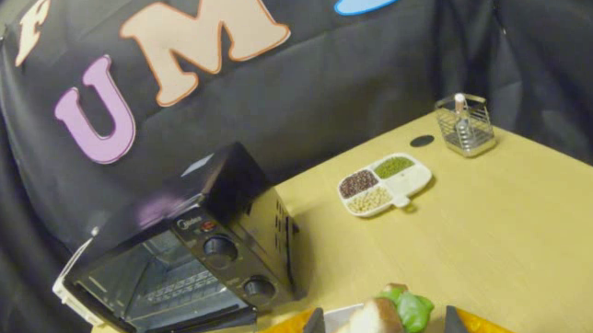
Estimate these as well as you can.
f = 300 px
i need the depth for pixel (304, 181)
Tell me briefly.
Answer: The camera sees pixel (304, 181) at a depth of 0.705 m.
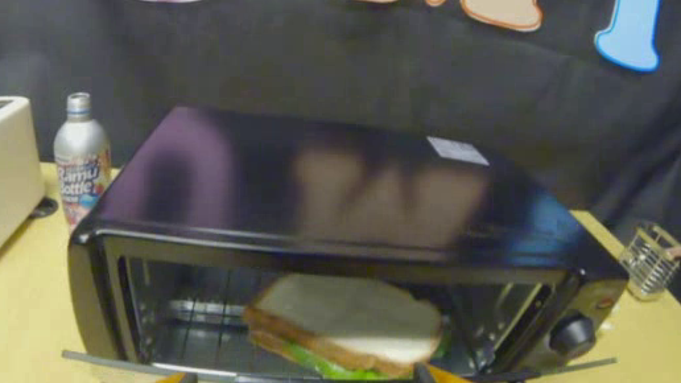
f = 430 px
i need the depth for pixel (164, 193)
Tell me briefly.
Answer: The camera sees pixel (164, 193) at a depth of 0.223 m.
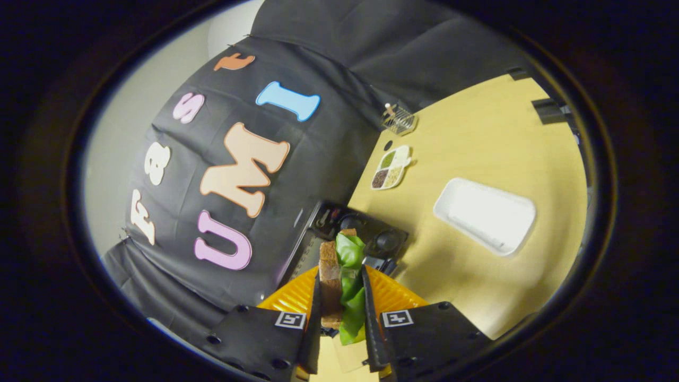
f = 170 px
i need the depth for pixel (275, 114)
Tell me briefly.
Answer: The camera sees pixel (275, 114) at a depth of 0.631 m.
